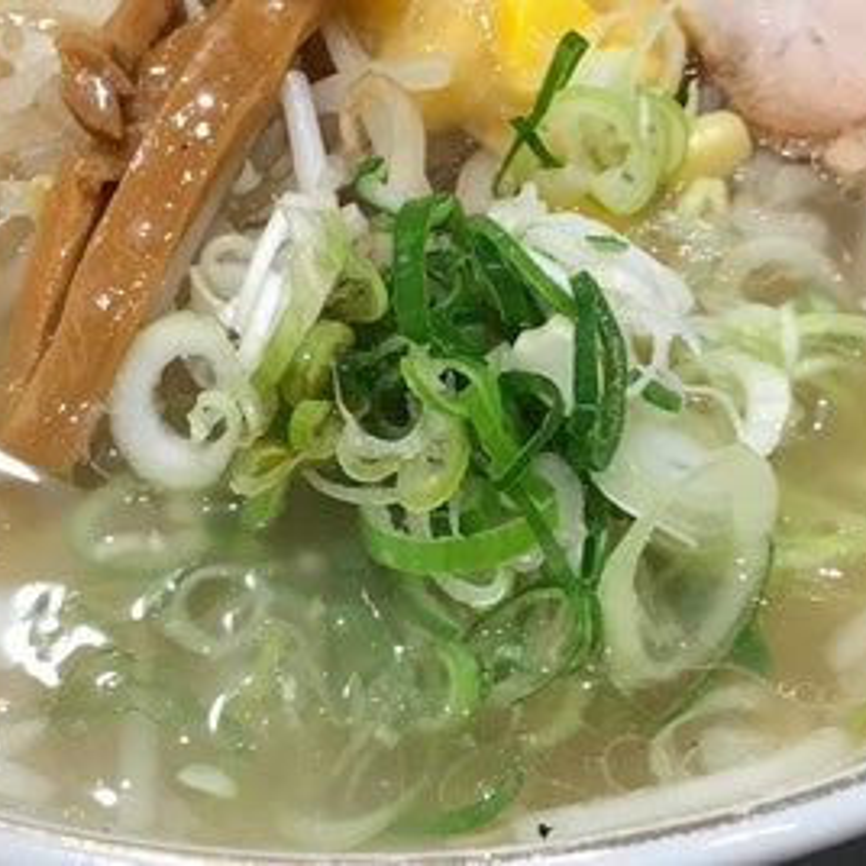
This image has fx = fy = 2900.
(1) How far from the camera would you say the chopped green onion @ <541, 108> is?
Solution: 31.8 cm
(2) How far does pixel <208, 699> lie from the point of view of this shot?
Solution: 30.0 cm
(3) I want to know how far pixel <751, 618> is from the camera.
Solution: 29.4 cm
(4) What's the camera depth reading for pixel <127, 347>?
Solution: 30.6 cm
(5) What's the distance to pixel <117, 664> from the camera position?
Solution: 30.2 cm
(6) Taking depth into account, what's the distance between the chopped green onion @ <541, 108> and pixel <127, 347>?
Solution: 5.3 cm
(7) Roughly how far is pixel <117, 664> from pixel <208, 699> in the actual scene?
Solution: 1.0 cm
